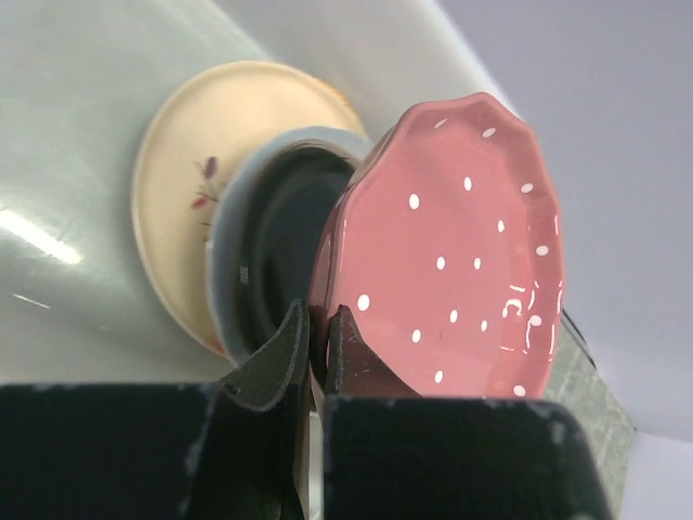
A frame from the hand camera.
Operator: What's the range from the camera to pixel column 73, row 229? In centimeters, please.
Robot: 25.1 cm or so.
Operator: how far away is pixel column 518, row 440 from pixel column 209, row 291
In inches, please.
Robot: Around 7.7 in, point to point.
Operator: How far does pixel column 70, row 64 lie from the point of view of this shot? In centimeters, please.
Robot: I'd say 25.3 cm.
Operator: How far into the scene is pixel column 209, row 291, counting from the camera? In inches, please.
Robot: I'd say 8.3 in.
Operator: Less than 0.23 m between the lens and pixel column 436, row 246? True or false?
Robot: True
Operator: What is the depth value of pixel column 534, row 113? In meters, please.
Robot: About 0.388 m from the camera.
